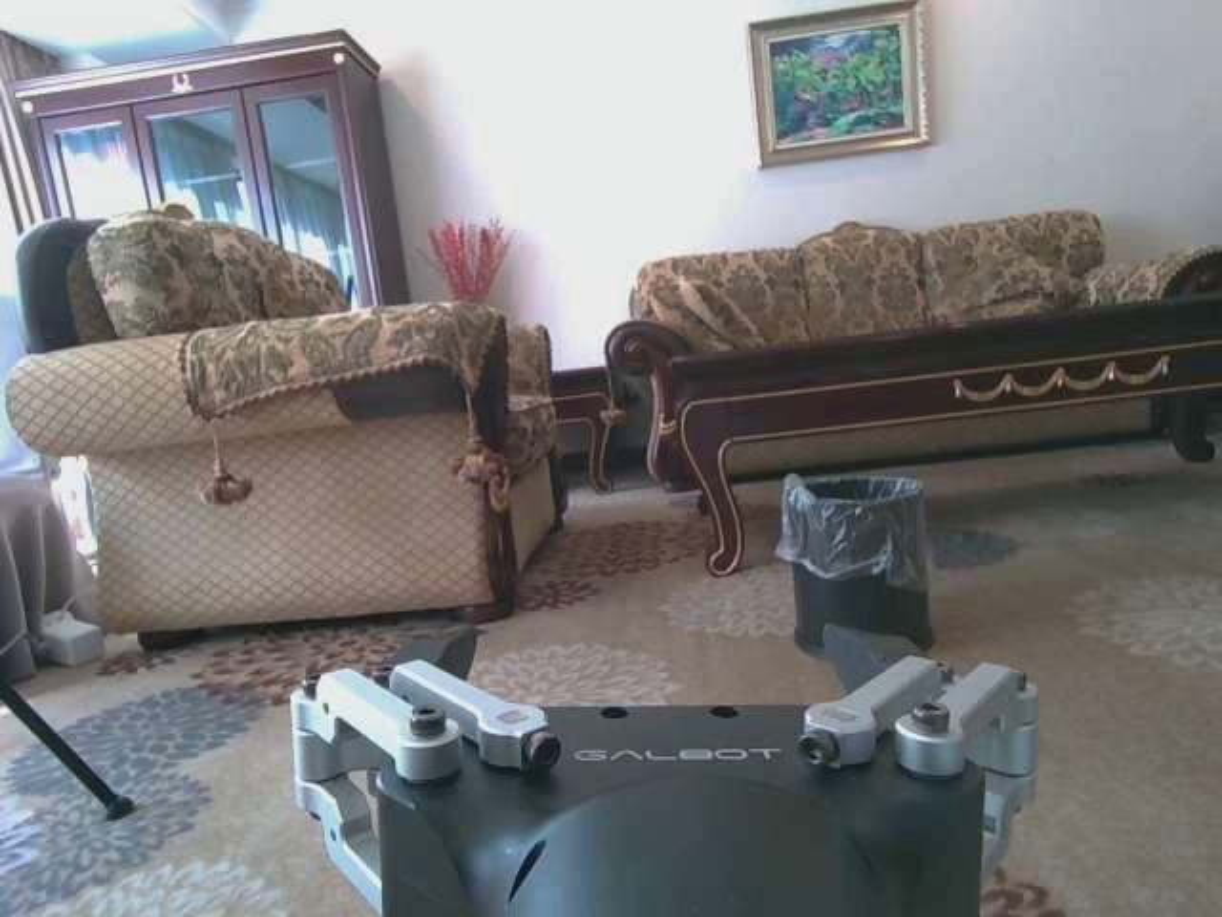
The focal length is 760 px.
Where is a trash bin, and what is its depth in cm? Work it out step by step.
Pixel: (854, 535)
Opposite edges: (791, 562), (925, 560)
Apparent span = sqrt((925 - 791)^2 + (562 - 560)^2) = 134 px
True span ≈ 20.4 cm
Depth = focal length * true span / apparent span = 760 * 20.4 / 134 = 115.7 cm
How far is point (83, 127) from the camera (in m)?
3.383
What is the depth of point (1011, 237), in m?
3.257
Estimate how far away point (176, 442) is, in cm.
148.7
